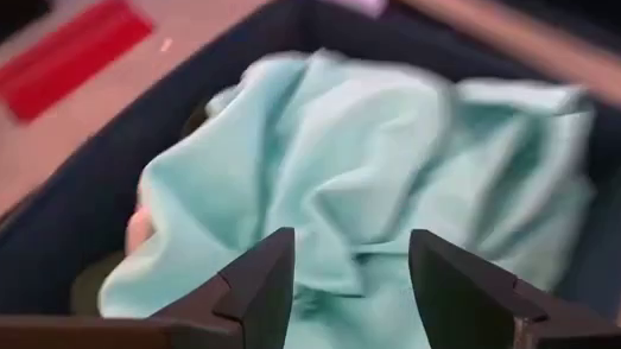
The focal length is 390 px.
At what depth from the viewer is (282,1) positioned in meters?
0.305

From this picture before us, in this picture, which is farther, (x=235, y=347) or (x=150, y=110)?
(x=150, y=110)

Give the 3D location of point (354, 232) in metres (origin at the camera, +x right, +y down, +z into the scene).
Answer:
(0.022, 0.029, 0.195)

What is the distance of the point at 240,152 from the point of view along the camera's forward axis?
0.205m

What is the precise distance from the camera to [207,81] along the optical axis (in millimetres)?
287

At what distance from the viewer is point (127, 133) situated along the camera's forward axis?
261 mm

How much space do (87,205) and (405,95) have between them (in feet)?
0.712

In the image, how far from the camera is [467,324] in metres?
0.072

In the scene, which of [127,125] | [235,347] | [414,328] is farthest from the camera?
[127,125]

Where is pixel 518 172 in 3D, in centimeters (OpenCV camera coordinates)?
(11.9, -0.1, 22.0)

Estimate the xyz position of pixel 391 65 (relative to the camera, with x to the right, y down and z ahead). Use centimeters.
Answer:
(6.1, -8.2, 29.3)

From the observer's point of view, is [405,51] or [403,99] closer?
[403,99]

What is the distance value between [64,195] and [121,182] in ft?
0.118

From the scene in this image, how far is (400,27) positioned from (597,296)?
202mm

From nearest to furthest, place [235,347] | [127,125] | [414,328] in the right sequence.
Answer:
[235,347]
[414,328]
[127,125]

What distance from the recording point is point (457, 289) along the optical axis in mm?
76

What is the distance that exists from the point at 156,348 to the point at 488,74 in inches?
10.58

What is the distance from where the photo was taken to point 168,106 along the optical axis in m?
0.274

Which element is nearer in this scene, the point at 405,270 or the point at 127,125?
the point at 405,270

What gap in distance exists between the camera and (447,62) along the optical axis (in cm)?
26.7

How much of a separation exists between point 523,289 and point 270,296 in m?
0.047

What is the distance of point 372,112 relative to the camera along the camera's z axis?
0.689 ft

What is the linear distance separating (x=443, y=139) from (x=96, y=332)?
0.665 feet
